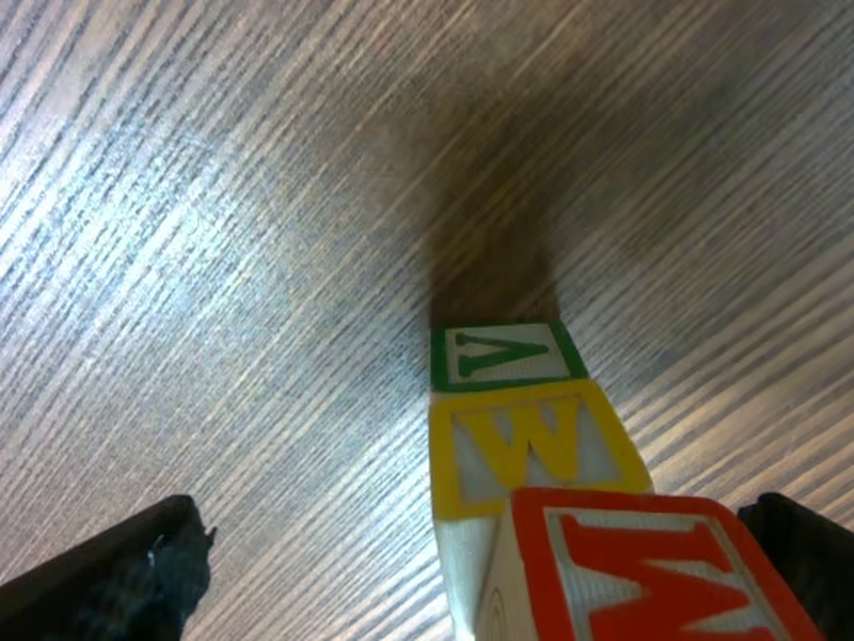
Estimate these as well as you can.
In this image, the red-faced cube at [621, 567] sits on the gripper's right.
